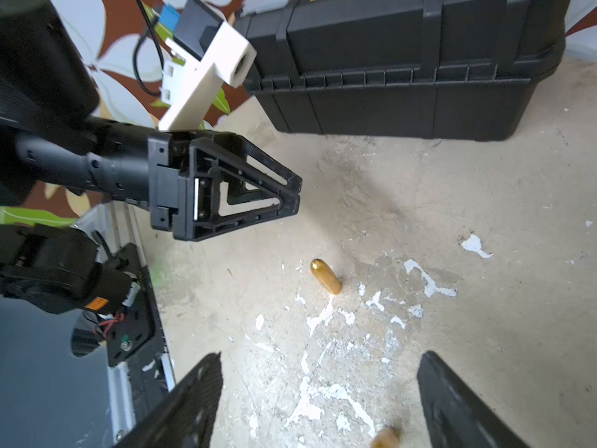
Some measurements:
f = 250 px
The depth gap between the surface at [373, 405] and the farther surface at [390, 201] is 9.8 cm.
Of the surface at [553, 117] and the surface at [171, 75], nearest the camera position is the surface at [171, 75].
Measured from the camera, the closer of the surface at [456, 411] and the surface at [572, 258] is the surface at [456, 411].
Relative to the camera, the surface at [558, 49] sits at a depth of 22.2 cm.
